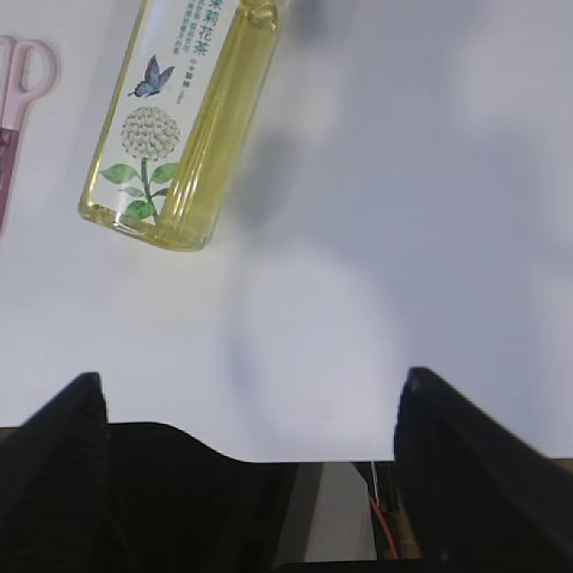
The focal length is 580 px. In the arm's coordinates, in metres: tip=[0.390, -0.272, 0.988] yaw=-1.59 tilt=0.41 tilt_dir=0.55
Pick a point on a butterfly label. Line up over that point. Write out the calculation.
Butterfly label: at (182, 35)
Where the gripper would land: (326, 282)
Error right in the image ≈ -0.063 m
Error up in the image ≈ 0.118 m
Image right, in the arm's axes = (cos(yaw), sin(yaw)) = (cos(-1.59), sin(-1.59)) = (-0.019, -1.000)
Image up, in the arm's axes = (-sin(yaw), cos(yaw)) = (1.000, -0.019)
Move = error right * image right + error up * image up = -0.063 * (-0.019, -1.000) + 0.118 * (1.000, -0.019) = (0.119, 0.061) m
New position = tip + move = (0.390, -0.272) + (0.119, 0.061) = (0.509, -0.211) m
Distance to move = sqrt(0.119^2 + 0.061^2) = 0.134 m
Already lined up (within 0.02 m)? 0.134 >= 0.02, so no
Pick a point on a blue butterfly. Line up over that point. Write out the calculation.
Blue butterfly: at (154, 80)
Where the gripper would land: (326, 282)
Error right in the image ≈ -0.076 m
Error up in the image ≈ 0.099 m
Image right, in the arm's axes = (cos(yaw), sin(yaw)) = (cos(-1.59), sin(-1.59)) = (-0.019, -1.000)
Image up, in the arm's axes = (-sin(yaw), cos(yaw)) = (1.000, -0.019)
Move = error right * image right + error up * image up = -0.076 * (-0.019, -1.000) + 0.099 * (1.000, -0.019) = (0.100, 0.074) m
New position = tip + move = (0.390, -0.272) + (0.100, 0.074) = (0.490, -0.198) m
Distance to move = sqrt(0.100^2 + 0.074^2) = 0.124 m
Already lined up (within 0.02 m)? 0.124 >= 0.02, so no
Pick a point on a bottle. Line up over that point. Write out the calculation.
Bottle: at (197, 59)
Where the gripper would land: (326, 282)
Error right in the image ≈ -0.056 m
Error up in the image ≈ 0.107 m
Image right, in the arm's axes = (cos(yaw), sin(yaw)) = (cos(-1.59), sin(-1.59)) = (-0.019, -1.000)
Image up, in the arm's axes = (-sin(yaw), cos(yaw)) = (1.000, -0.019)
Move = error right * image right + error up * image up = -0.056 * (-0.019, -1.000) + 0.107 * (1.000, -0.019) = (0.108, 0.054) m
New position = tip + move = (0.390, -0.272) + (0.108, 0.054) = (0.498, -0.218) m
Distance to move = sqrt(0.108^2 + 0.054^2) = 0.121 m
Already lined up (within 0.02 m)? 0.121 >= 0.02, so no
